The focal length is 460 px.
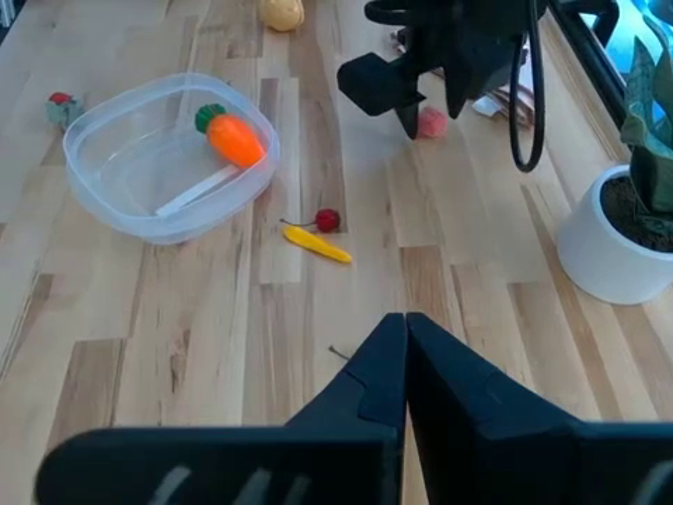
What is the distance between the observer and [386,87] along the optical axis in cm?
38.5

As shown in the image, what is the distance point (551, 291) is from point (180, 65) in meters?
0.475

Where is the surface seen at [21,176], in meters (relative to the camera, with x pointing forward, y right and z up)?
(0.447, -0.296, 0.072)

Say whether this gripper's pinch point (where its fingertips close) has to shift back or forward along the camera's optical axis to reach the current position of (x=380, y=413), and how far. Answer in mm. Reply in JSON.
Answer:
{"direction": "back", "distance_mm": 47}

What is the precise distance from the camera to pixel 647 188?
0.300 metres

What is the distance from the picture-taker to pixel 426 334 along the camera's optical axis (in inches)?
3.56

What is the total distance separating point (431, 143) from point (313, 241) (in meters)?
0.176

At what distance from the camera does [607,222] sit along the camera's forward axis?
327 mm

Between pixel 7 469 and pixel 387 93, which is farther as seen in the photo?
pixel 387 93

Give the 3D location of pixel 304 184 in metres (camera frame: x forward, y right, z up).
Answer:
(0.443, -0.029, 0.065)

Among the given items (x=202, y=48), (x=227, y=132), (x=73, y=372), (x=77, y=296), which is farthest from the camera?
(x=202, y=48)

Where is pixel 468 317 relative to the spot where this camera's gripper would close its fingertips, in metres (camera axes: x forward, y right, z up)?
(0.257, 0.090, -0.034)

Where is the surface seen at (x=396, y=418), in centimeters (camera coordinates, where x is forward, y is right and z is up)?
(6.0, 0.8, -2.2)

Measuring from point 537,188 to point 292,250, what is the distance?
24.9 cm

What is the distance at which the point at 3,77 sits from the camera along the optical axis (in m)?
0.528

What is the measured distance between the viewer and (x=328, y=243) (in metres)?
0.405

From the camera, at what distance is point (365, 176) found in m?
0.449

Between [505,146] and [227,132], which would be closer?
[227,132]

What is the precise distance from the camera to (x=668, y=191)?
10.97 inches

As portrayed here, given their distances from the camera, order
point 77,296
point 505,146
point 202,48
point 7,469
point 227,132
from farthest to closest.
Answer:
point 202,48
point 505,146
point 227,132
point 77,296
point 7,469

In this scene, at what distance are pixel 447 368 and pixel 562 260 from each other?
36.3 centimetres

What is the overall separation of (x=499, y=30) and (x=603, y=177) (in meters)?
0.146

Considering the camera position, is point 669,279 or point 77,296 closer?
point 669,279

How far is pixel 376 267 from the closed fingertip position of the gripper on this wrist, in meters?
0.284

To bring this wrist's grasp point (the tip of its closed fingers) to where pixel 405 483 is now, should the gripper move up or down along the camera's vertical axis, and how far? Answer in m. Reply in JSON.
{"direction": "down", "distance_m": 0.136}

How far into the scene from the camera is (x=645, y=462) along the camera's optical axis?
0.034 m

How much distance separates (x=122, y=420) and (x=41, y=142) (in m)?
0.306
